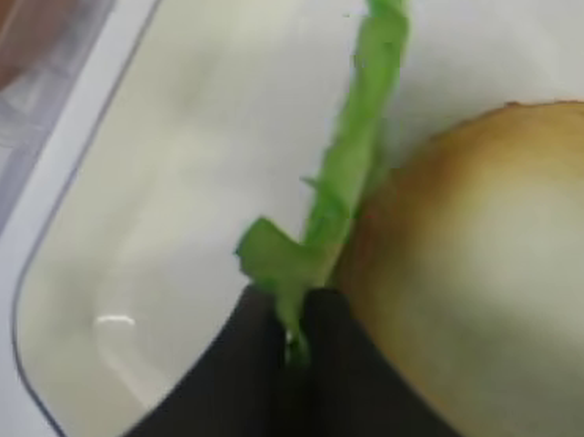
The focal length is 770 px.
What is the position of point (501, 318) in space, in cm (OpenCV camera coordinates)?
(4.4, 2.1, 16.1)

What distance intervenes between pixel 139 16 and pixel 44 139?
63 mm

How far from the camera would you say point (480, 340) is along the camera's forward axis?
0.535 feet

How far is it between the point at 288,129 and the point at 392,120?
34 millimetres

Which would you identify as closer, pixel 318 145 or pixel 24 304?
pixel 318 145

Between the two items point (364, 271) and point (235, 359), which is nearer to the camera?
point (235, 359)

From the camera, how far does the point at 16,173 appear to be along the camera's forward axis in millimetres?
297

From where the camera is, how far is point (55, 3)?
0.265 m

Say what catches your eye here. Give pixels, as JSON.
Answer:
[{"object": "lettuce", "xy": [356, 154]}]

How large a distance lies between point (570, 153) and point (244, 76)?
10.7cm

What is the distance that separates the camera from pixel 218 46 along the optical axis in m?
0.235

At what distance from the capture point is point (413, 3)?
0.647ft

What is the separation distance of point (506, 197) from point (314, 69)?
0.248 ft

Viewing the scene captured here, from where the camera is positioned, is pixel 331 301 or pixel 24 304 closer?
pixel 331 301

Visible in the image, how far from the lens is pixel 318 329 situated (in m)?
0.103

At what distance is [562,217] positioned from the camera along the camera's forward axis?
15.5cm

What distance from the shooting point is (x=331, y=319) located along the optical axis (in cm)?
10.5

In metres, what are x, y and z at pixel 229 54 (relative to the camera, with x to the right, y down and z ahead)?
(-0.019, -0.051, 0.234)
